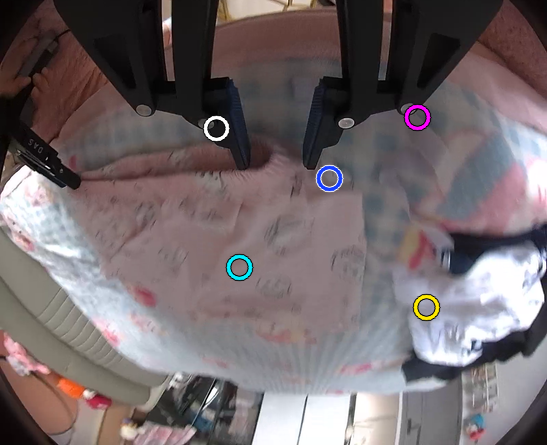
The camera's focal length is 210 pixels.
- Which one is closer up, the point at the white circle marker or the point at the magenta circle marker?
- the point at the white circle marker
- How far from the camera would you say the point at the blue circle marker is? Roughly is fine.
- 6 inches
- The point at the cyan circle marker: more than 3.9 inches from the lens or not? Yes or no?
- yes
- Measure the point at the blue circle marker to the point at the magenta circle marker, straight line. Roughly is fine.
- 3 inches
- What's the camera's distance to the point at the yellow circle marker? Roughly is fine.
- 8 inches
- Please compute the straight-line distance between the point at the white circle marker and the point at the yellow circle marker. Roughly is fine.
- 11 inches
